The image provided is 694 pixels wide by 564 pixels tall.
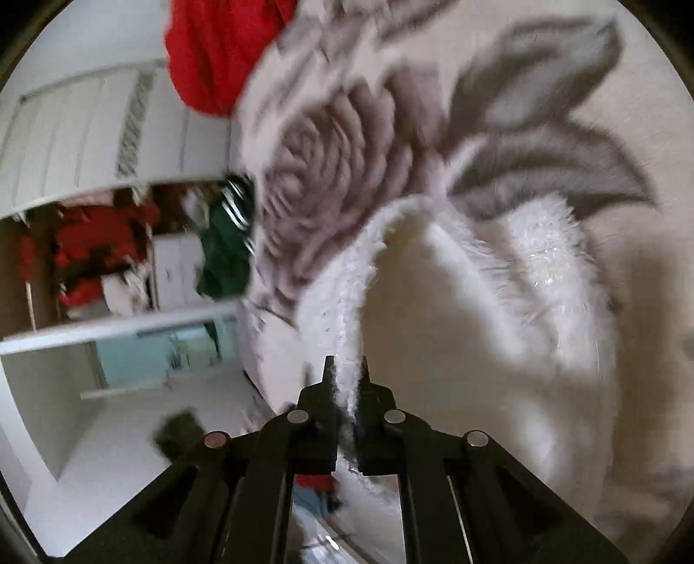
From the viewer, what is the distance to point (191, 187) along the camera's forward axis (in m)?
1.393

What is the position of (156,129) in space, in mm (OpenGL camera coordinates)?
(-1200, 1037, -1098)

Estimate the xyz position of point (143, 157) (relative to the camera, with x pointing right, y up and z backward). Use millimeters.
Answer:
(-1250, 845, -1106)

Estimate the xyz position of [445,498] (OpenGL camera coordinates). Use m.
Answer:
(0.021, -0.044, -0.042)

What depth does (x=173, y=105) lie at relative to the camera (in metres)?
1.110

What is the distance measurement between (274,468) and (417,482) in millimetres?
34

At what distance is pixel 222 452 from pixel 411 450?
0.051 meters

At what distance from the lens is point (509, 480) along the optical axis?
0.156 feet

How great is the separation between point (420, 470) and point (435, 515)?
0.014 meters

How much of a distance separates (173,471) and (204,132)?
6.095 ft

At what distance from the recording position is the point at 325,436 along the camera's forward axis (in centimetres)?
7.1

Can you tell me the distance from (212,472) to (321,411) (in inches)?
1.67

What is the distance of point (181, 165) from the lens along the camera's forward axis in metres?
1.263

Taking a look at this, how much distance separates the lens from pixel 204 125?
4.175 ft

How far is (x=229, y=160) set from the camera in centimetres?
142.9

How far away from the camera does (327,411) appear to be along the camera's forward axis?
0.083 meters

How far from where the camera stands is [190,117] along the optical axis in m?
1.203
